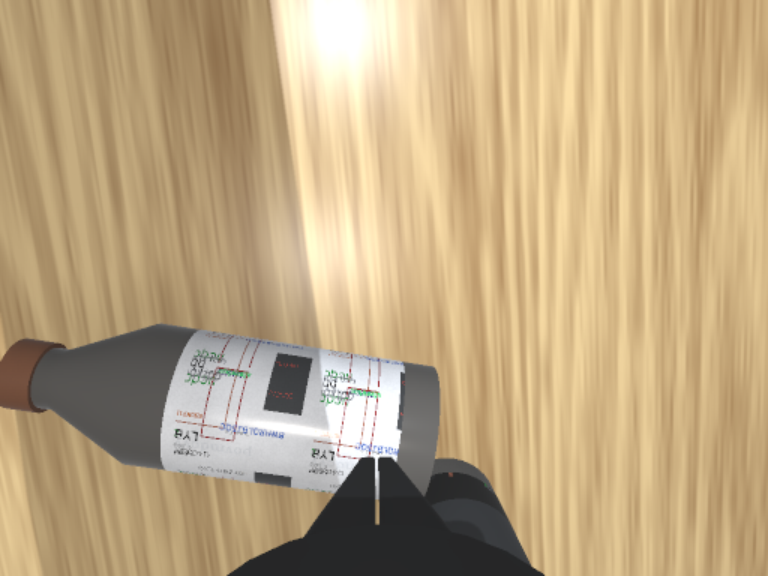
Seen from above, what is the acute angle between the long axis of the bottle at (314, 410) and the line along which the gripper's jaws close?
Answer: 11 degrees.
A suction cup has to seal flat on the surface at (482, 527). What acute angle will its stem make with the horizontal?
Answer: 0 degrees.
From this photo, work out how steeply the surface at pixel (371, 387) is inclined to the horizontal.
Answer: 52 degrees.
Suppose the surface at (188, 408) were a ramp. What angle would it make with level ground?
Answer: 16 degrees.
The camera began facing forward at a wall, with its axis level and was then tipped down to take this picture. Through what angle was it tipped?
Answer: 81 degrees.
